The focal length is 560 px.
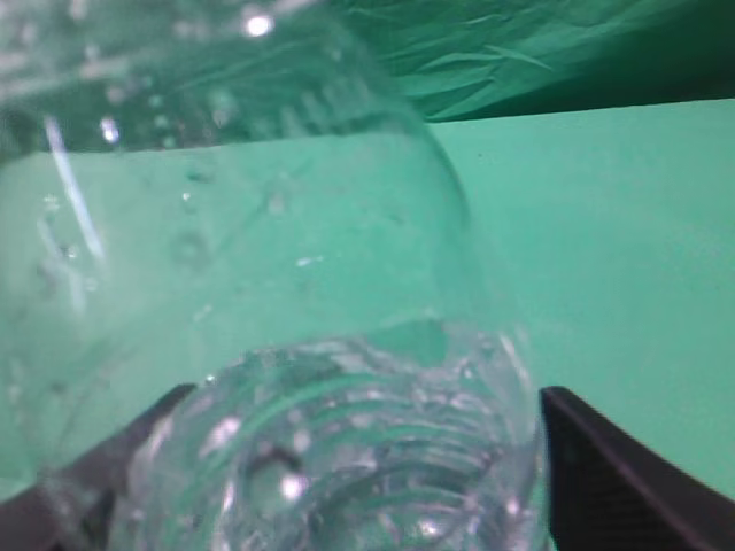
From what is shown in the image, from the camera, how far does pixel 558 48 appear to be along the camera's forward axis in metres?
0.403

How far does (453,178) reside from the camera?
35.7cm

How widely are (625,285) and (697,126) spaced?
0.154 metres

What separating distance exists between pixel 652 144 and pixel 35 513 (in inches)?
13.42

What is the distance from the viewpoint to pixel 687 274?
227 millimetres

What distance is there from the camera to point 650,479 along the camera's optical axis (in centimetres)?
7.4

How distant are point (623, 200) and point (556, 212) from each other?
3.2 centimetres

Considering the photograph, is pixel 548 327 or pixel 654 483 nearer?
pixel 654 483

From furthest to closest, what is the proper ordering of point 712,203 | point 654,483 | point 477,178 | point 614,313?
point 477,178 → point 712,203 → point 614,313 → point 654,483

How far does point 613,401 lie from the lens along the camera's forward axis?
187mm

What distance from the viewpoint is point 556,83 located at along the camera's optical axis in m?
0.413

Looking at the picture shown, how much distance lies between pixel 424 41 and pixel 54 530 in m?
0.432

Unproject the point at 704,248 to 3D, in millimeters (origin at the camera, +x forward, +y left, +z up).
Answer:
(238, -140, 3)

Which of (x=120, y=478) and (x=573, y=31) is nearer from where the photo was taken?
(x=120, y=478)

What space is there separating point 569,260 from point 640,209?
0.165 ft

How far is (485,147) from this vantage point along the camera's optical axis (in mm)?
387

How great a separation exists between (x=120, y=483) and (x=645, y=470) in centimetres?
7.1

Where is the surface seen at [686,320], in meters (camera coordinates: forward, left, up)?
(0.208, -0.116, -0.024)

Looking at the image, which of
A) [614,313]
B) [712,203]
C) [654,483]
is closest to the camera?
[654,483]

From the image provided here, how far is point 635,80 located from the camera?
1.290ft

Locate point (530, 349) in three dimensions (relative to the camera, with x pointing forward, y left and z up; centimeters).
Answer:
(21.7, -6.1, -3.6)

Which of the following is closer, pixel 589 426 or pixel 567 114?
pixel 589 426

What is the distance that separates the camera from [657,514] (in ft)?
0.227
